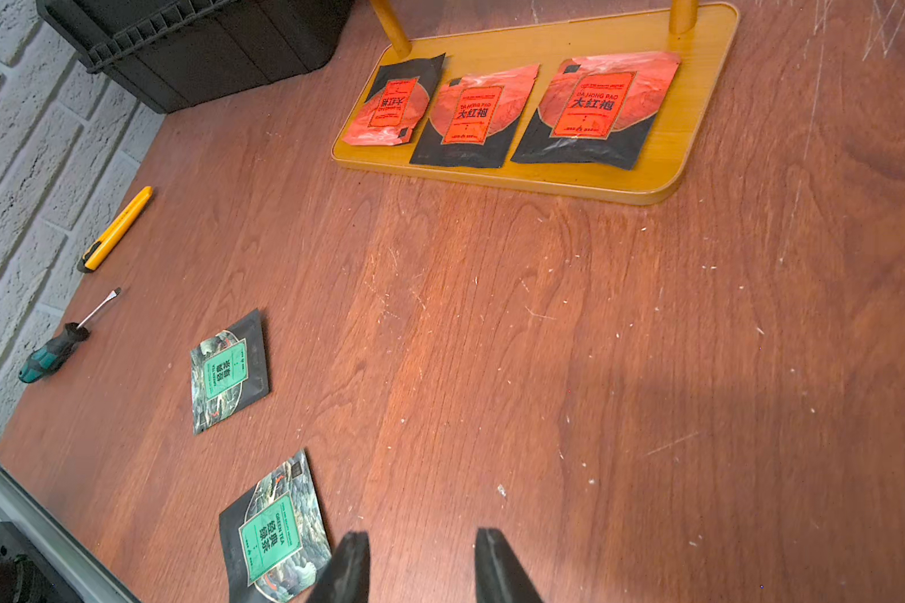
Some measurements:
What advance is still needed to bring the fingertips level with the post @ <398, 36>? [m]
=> 0.376
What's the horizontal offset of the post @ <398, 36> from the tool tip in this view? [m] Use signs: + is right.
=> -0.027
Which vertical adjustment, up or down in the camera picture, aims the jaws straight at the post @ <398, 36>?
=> up
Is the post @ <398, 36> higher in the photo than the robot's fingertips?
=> yes
